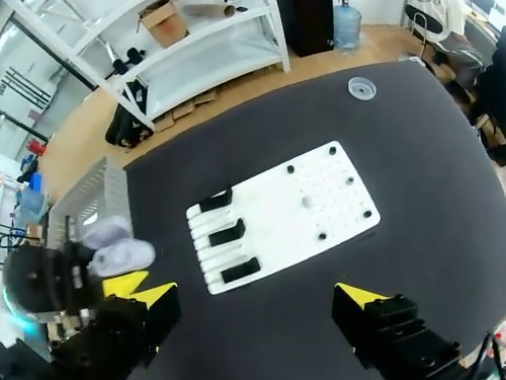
Teleop here, how wide is the board so I can set the jaws in inches? Answer in a sentence. I'd put it at 6.2 inches.
How far is the box at x=88, y=195 from the board at x=285, y=214 in inches? Tell me briefly. Around 20.8 inches, point to point.
